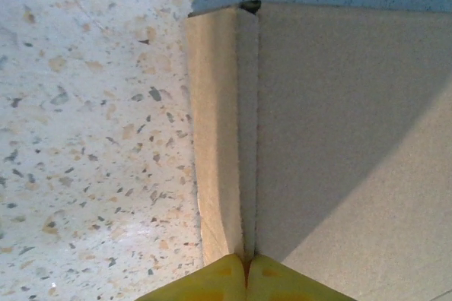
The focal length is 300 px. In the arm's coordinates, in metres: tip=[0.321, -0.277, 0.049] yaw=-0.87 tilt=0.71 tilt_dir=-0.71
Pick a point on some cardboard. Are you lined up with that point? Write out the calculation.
Cardboard: at (368, 150)
Going straight down, the gripper lands at: (208, 241)
Gap right in the picture ≈ 0.043 m
Gap up in the picture ≈ 0.034 m
Picture right, in the arm's axes = (cos(yaw), sin(yaw)) = (cos(-0.87), sin(-0.87)) = (0.645, -0.764)
Picture up, in the arm's axes = (-sin(yaw), cos(yaw)) = (0.764, 0.645)
Move = gap right · picture right + gap up · picture up = 0.043 · (0.645, -0.764) + 0.034 · (0.764, 0.645) = (0.054, -0.011) m
New position = tip + move = (0.321, -0.277) + (0.054, -0.011) = (0.375, -0.288) m
Distance to move = √(0.054² + (-0.011)²) = 0.055 m
Lined up (within 0.02 m)? 0.055 ≥ 0.02, so no
